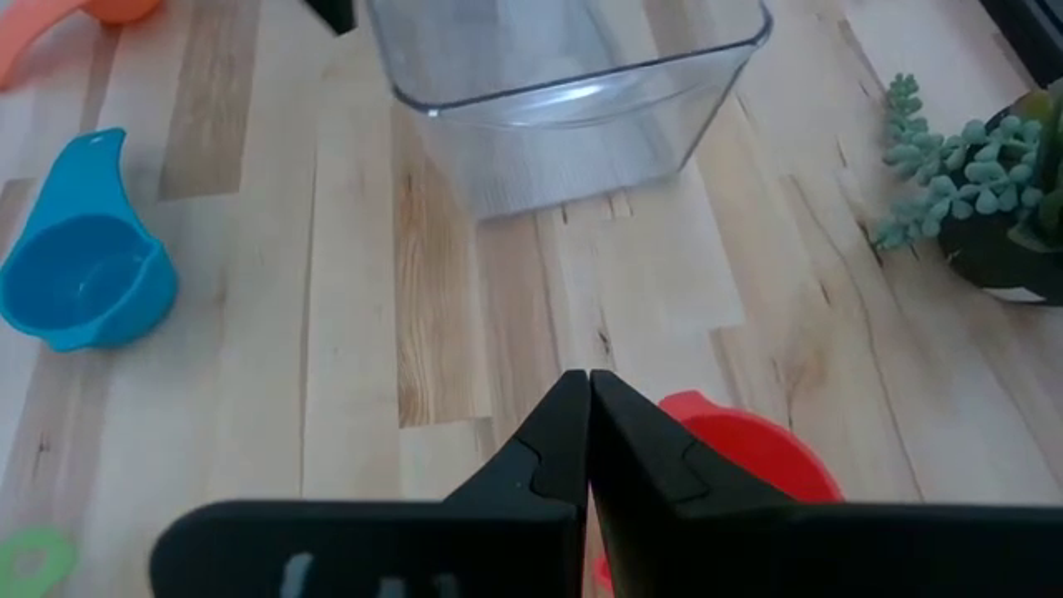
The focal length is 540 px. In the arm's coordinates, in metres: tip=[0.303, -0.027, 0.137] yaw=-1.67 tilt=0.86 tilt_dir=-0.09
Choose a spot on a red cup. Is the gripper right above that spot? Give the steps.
Red cup: pixel (758, 446)
Where the gripper would land: (570, 504)
Error right in the picture ≈ 0.070 m
Error up in the picture ≈ 0.014 m
Picture right, in the arm's axes = (cos(yaw), sin(yaw)) = (cos(-1.67), sin(-1.67)) = (-0.099, -0.995)
Picture up, in the arm's axes = (-sin(yaw), cos(yaw)) = (0.995, -0.099)
Move = error right × picture right + error up × picture up = 0.070 × (-0.099, -0.995) + 0.014 × (0.995, -0.099) = (0.007, -0.071) m
New position = tip + move = (0.303, -0.027) + (0.007, -0.071) = (0.310, -0.098) m
Length of the move = √(0.007² + (-0.071)²) = 0.071 m
Lined up (within 0.02 m)? 0.071 ≥ 0.02, so no
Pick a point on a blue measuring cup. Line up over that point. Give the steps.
Blue measuring cup: pixel (87, 274)
Where the gripper would land: (570, 504)
Error right in the picture ≈ -0.241 m
Error up in the picture ≈ 0.107 m
Picture right, in the arm's axes = (cos(yaw), sin(yaw)) = (cos(-1.67), sin(-1.67)) = (-0.099, -0.995)
Picture up, in the arm's axes = (-sin(yaw), cos(yaw)) = (0.995, -0.099)
Move = error right × picture right + error up × picture up = -0.241 × (-0.099, -0.995) + 0.107 × (0.995, -0.099) = (0.130, 0.229) m
New position = tip + move = (0.303, -0.027) + (0.130, 0.229) = (0.433, 0.202) m
Length of the move = √(0.130² + 0.229²) = 0.263 m
Lined up to begin with (within 0.02 m)? 0.263 ≥ 0.02, so no
